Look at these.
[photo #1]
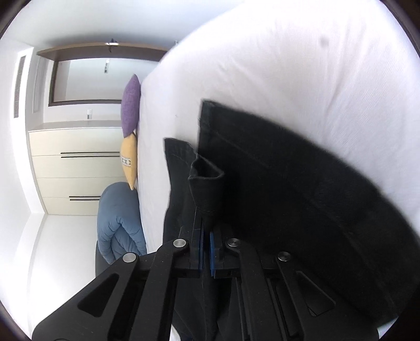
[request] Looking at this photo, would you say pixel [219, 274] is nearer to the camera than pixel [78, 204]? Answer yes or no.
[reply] Yes.
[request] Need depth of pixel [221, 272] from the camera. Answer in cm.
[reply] ~6.8 centimetres.
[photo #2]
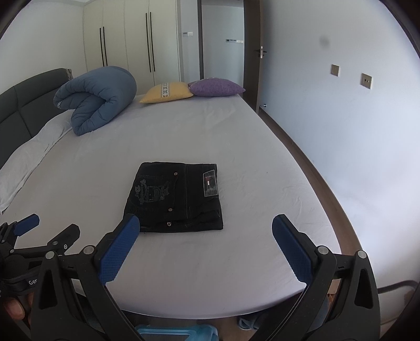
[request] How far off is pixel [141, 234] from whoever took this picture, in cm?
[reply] ~32.4 centimetres.
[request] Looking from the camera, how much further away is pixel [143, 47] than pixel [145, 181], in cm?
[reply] ~124.7 centimetres.
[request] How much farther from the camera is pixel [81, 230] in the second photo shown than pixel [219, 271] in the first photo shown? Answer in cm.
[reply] 25.4 centimetres.
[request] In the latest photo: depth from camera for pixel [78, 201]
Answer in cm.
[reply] ~40.0 centimetres.
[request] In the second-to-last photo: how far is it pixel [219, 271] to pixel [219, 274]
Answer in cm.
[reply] ~0.2 centimetres.
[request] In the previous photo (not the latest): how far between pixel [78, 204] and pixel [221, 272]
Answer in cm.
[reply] ~289.7 centimetres.
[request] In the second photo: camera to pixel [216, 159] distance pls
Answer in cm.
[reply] ~51.9 centimetres.
